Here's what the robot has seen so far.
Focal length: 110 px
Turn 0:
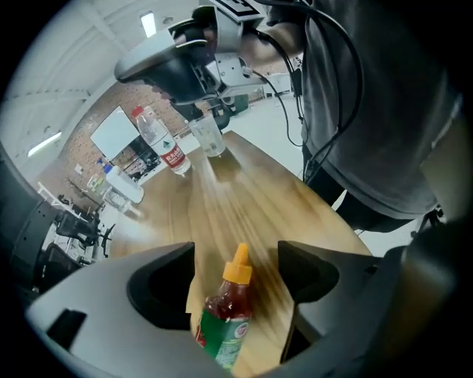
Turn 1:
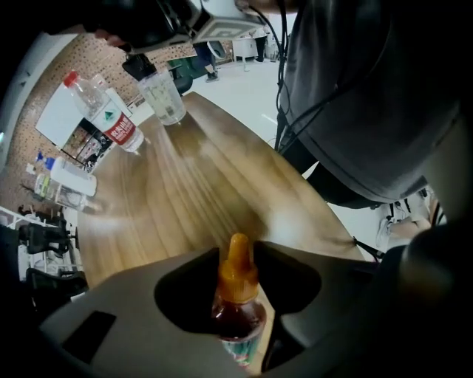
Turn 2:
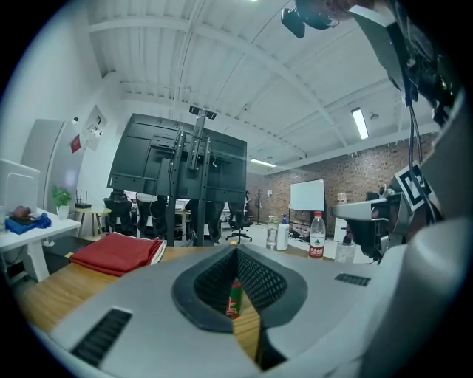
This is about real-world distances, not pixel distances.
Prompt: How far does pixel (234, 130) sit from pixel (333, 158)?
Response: around 144.8 in

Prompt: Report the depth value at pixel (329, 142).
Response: around 127.6 in

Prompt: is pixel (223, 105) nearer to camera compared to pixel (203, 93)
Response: no

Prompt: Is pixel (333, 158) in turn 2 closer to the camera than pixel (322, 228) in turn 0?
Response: no

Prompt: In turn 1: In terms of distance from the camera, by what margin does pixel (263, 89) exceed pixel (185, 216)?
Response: around 64.8 in

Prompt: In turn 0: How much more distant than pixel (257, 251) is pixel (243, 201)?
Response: around 2.6 in

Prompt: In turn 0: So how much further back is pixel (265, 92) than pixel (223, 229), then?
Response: around 123.0 in

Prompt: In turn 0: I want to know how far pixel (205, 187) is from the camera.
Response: around 11.4 in

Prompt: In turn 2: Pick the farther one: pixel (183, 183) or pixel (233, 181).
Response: pixel (233, 181)

